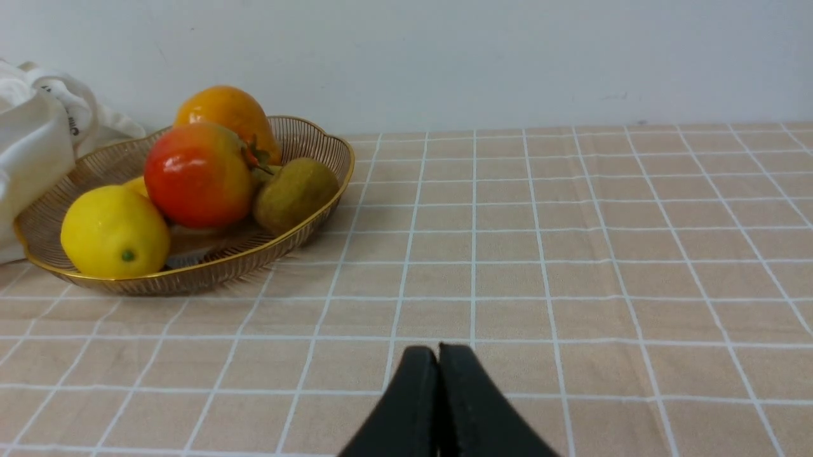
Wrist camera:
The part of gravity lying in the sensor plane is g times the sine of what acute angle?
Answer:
57°
